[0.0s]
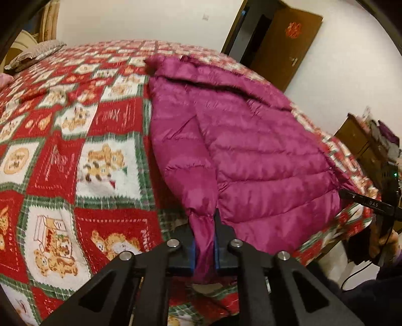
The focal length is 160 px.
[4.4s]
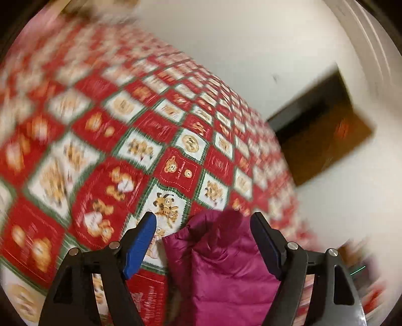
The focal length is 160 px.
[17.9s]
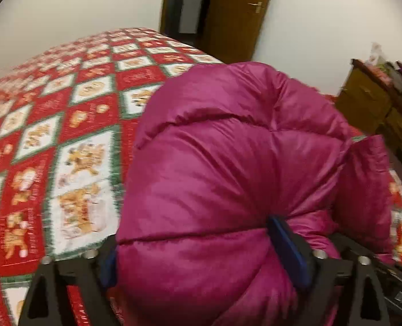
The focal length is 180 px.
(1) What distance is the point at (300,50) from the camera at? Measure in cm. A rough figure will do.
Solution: around 137 centimeters
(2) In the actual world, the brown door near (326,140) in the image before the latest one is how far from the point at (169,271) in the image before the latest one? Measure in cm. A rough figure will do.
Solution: around 276 centimeters
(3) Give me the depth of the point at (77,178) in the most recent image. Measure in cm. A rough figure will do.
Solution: around 14 centimeters
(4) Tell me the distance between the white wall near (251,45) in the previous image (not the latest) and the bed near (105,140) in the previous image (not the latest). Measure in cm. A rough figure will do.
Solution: around 204 centimeters
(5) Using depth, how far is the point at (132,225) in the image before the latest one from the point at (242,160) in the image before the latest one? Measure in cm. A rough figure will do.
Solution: around 46 centimeters
